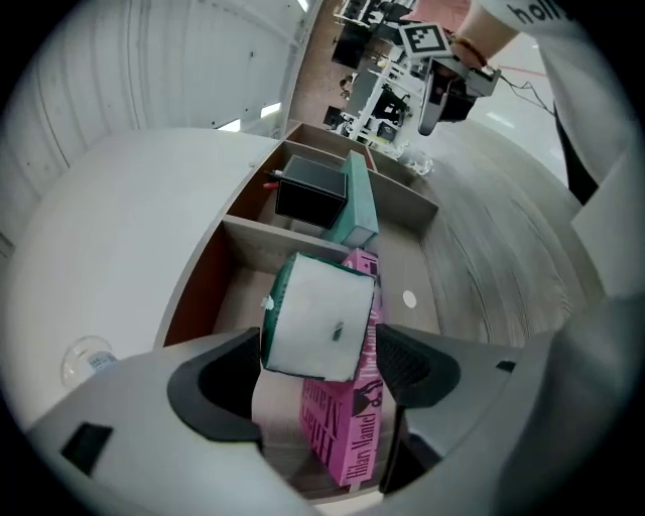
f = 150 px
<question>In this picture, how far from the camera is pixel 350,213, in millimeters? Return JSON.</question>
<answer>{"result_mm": 216}</answer>
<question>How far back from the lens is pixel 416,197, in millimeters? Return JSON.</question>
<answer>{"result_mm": 430}</answer>
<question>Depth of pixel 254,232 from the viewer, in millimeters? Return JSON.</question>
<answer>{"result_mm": 187}</answer>
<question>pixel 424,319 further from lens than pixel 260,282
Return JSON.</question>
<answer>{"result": true}</answer>
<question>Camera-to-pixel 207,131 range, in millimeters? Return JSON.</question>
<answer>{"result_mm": 528}</answer>
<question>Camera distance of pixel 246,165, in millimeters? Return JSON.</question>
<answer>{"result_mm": 446}</answer>
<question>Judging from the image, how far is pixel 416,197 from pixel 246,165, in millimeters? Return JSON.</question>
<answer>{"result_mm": 579}</answer>
